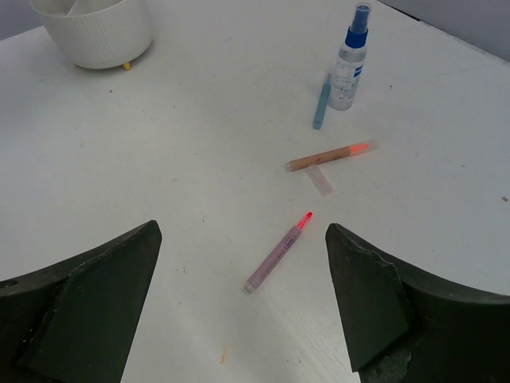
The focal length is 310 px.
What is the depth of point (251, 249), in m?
0.323
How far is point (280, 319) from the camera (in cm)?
28.7
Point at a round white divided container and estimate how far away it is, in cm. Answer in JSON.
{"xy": [101, 33], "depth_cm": 42.0}
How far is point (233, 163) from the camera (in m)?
0.383
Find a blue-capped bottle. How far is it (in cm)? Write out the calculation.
Position in the image: (349, 63)
Edges: (338, 52), (364, 60)
Apparent span = sqrt((364 - 338)^2 + (60 - 52)^2) = 27 px
Actual span: about 3.1 cm
Distance = focal length * actual span / apparent span = 310 * 3.1 / 27 = 35.6 cm
